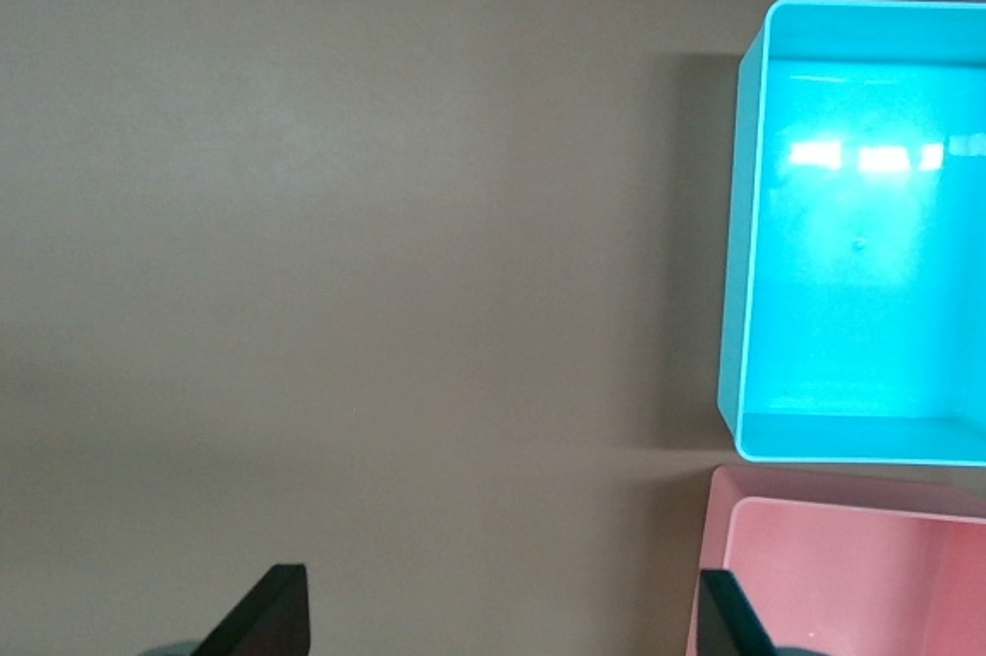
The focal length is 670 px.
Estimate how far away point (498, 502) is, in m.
0.592
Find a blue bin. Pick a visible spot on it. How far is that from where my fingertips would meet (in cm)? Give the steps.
Where the fingertips would meet: at (509, 583), depth: about 16.4 cm
Blue bin: at (741, 271), depth: about 49.5 cm
Ahead = object depth - fingertip depth = 49.5 - 16.4 = 33.1 cm
Right of the fingertips: about 15.1 cm
Down from the fingertips: about -11.2 cm
Straight-line distance = sqrt(ahead^2 + right^2 + down^2) = sqrt(33.1^2 + 15.1^2 + (-11.2)^2) = 38.1 cm
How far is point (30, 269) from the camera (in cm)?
56.3
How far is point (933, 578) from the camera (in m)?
0.594
